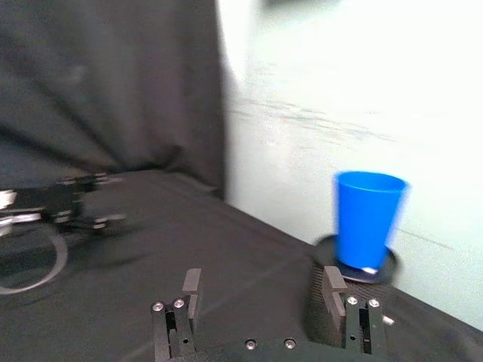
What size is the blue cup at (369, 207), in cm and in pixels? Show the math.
Real size ≈ 9.3 cm
Edge pixels: (367, 267), (371, 172)
Apparent size = √((371 − 367)² + (267 − 172)²) = 95 px
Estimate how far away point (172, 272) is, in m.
0.424
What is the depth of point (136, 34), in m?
0.718
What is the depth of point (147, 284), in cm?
39.8
